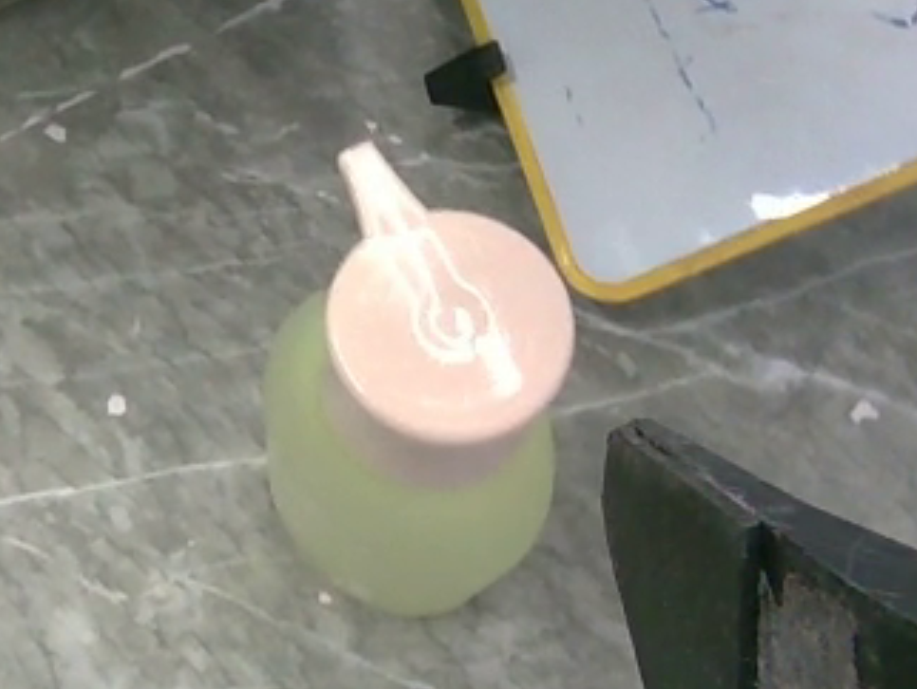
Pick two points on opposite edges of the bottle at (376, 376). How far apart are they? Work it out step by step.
True span ≈ 7.0 cm
Opposite edges: (277, 341), (550, 439)
Apparent span = √((550 - 277)² + (439 - 341)²) = 290 px
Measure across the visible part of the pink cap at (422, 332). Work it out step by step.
True span ≈ 4.6 cm
Opposite edges: (336, 280), (546, 406)
Apparent span = √((546 - 336)² + (406 - 280)²) = 245 px
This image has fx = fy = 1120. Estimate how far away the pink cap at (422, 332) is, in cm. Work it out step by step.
Distance = focal length · true span / apparent span = 1120 · 4.6 / 245 = 21.0 cm
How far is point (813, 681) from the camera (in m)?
0.09
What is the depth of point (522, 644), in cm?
36.9
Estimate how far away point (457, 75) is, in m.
0.41
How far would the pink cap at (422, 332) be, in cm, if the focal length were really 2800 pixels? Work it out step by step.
Distance = focal length · true span / apparent span = 2800 · 4.6 / 245 = 52.6 cm
